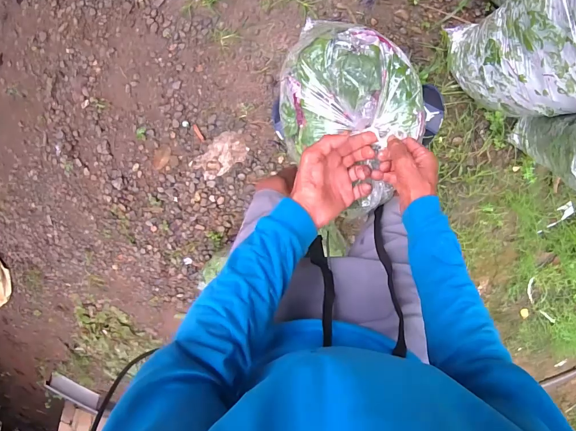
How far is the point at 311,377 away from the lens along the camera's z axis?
0.267 m

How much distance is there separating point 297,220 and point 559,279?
1.663m

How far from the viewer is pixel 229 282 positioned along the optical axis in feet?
1.271

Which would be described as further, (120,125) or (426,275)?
(120,125)

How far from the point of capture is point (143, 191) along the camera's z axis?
120.4 cm

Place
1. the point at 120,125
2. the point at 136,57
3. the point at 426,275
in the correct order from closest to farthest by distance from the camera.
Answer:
1. the point at 426,275
2. the point at 136,57
3. the point at 120,125

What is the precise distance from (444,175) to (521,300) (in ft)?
3.135

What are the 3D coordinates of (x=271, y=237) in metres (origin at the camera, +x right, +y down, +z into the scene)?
(-0.020, 0.027, 0.428)

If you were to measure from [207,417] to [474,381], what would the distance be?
272 mm

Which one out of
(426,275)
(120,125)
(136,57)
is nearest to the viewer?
(426,275)

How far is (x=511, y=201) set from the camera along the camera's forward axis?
111.5 cm

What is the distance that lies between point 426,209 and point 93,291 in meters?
1.640

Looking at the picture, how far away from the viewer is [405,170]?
0.432 meters

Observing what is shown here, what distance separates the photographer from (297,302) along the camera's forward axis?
1.720ft

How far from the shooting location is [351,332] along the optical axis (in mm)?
484

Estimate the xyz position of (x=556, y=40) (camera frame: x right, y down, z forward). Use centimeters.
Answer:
(44.1, -33.2, 42.6)

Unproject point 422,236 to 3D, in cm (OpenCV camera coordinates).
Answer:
(16.5, 2.5, 41.0)

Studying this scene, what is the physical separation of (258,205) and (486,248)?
1.122 metres

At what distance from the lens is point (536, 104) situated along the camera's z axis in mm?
644

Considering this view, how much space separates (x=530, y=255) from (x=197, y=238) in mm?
1412

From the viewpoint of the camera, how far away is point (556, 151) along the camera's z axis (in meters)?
0.669

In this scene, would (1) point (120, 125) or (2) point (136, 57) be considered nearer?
(2) point (136, 57)
